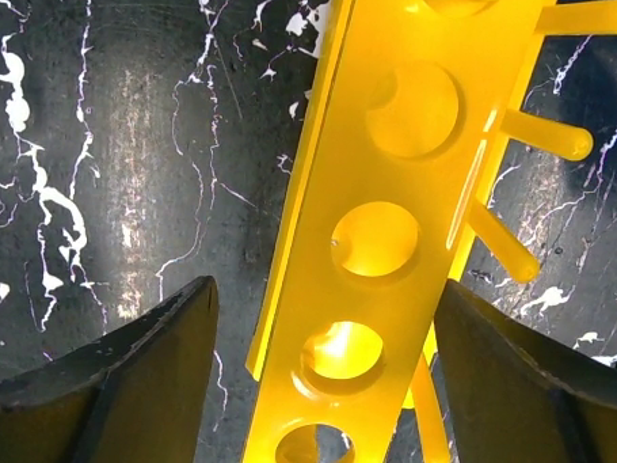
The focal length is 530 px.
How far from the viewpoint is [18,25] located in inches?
7.56

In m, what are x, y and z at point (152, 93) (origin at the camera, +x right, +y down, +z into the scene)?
(-0.058, -0.052, 0.201)

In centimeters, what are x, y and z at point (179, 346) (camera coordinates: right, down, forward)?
(-2.7, 2.4, 11.3)

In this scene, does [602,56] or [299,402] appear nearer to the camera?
[299,402]

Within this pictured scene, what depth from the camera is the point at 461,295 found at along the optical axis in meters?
0.126

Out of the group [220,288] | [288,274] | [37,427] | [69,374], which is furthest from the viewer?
[220,288]

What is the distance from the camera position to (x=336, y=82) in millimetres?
112

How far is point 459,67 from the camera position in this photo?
0.364 feet

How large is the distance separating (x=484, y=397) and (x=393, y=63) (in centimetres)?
7.0

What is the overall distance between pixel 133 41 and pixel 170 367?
13.5 centimetres

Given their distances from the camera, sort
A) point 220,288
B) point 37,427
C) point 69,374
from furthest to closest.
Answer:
point 220,288
point 69,374
point 37,427

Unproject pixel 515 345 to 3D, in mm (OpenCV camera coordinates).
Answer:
(37, 20, 94)

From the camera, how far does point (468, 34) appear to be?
0.109 metres

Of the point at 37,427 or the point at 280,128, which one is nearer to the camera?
the point at 37,427

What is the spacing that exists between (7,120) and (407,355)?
0.172 m

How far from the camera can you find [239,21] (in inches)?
7.57

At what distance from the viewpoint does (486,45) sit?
109mm

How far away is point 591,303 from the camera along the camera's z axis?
0.234 metres

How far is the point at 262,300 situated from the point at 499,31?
6.05 inches

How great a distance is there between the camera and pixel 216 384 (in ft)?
0.805

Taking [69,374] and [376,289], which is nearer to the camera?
[69,374]

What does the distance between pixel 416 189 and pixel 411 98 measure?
20 millimetres

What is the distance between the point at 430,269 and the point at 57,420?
88 mm
